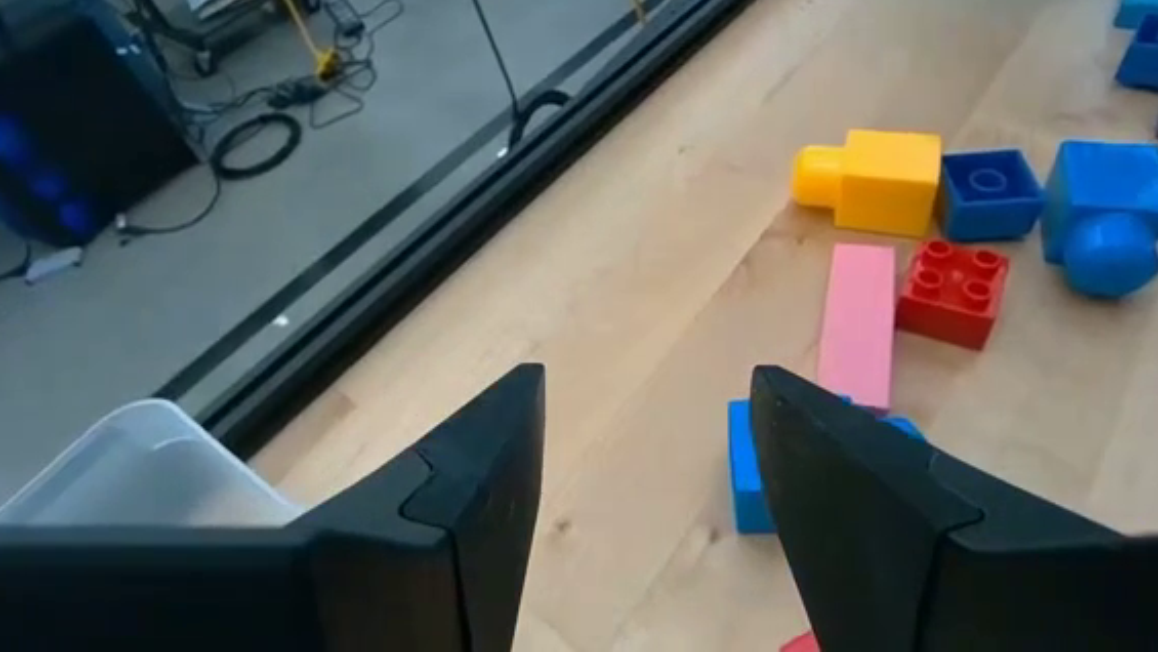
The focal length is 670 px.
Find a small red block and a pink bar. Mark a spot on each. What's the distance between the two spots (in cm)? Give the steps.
Small red block: pixel (952, 296), depth ≈ 23.9 cm
Pink bar: pixel (855, 355), depth ≈ 23.2 cm
Gap in the image plane ≈ 4.3 cm
Depth gap = 23.9 - 23.2 = 0.7 cm
Total distance = √(gap in the image plane² + depth gap²) = √(4.3² + 0.7²) = 4.4 cm
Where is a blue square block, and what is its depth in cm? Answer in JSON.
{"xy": [993, 197], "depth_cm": 26.3}
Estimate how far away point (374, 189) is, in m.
1.81
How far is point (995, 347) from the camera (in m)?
0.24
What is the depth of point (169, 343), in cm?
155.8
